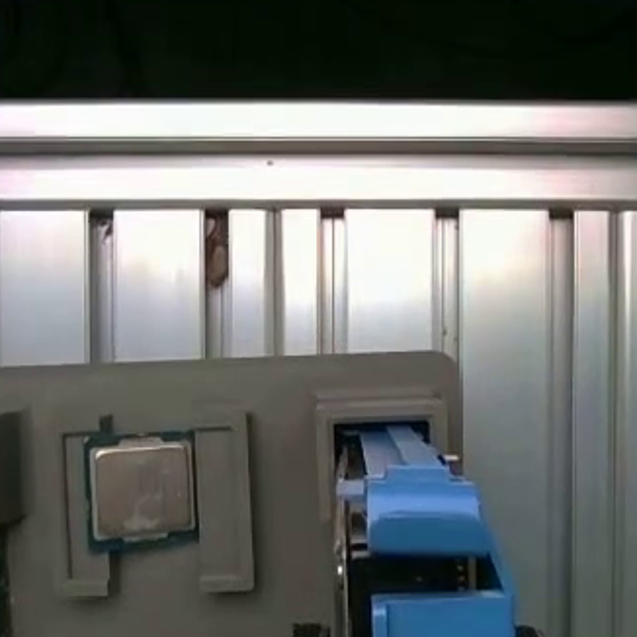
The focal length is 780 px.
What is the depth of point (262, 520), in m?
0.260
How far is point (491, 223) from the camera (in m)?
0.270
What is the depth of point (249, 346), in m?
0.267
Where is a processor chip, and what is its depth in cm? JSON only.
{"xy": [141, 503], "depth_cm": 25.1}
